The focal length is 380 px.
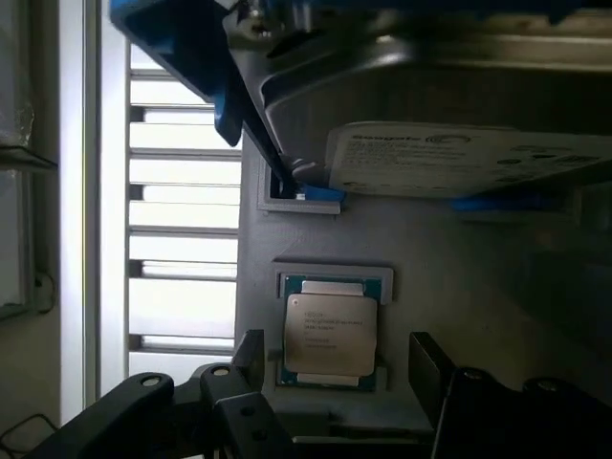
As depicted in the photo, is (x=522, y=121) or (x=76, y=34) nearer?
(x=522, y=121)

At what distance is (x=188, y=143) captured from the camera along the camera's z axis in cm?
19.3

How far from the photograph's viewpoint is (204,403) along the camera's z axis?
9.6cm

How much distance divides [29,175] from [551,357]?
45.18 inches

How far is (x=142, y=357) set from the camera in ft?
0.654

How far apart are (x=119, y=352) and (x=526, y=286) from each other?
211 mm

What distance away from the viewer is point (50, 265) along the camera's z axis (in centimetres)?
104.6

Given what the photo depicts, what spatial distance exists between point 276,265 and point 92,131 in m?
0.121

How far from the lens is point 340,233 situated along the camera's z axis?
0.604 feet

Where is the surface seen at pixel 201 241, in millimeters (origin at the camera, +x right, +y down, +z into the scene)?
(-54, 4, 195)

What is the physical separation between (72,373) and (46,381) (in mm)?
1115

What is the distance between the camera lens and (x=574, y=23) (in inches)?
1.40

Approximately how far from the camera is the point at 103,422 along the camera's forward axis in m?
0.077

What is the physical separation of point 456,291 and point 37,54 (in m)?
1.224

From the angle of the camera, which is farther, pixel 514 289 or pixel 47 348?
pixel 47 348

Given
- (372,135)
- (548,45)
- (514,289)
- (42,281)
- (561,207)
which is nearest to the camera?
(548,45)

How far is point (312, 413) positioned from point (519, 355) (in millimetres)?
107

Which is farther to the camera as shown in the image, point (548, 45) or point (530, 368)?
point (530, 368)

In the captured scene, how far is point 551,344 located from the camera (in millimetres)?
182

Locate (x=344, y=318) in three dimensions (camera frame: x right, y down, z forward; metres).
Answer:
(0.018, 0.039, 0.174)

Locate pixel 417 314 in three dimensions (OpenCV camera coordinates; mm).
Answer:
(55, 39, 185)

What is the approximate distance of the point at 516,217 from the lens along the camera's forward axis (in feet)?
0.531

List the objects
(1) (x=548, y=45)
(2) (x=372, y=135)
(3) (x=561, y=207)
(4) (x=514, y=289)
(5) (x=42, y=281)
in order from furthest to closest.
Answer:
(5) (x=42, y=281), (4) (x=514, y=289), (3) (x=561, y=207), (2) (x=372, y=135), (1) (x=548, y=45)
